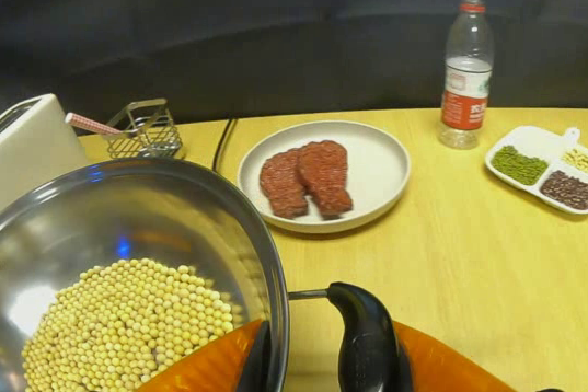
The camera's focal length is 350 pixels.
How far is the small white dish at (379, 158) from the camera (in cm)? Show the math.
True size ≈ 20.0 cm
Opposite edges: (237, 176), (407, 176)
Size in the image = 407 − 237 = 170 px
Distance = focal length × true size ÷ size in the image = 350 × 20.0 ÷ 170 = 41.2 cm
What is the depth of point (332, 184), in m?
0.388
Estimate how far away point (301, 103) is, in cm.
56.0
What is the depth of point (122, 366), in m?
0.158
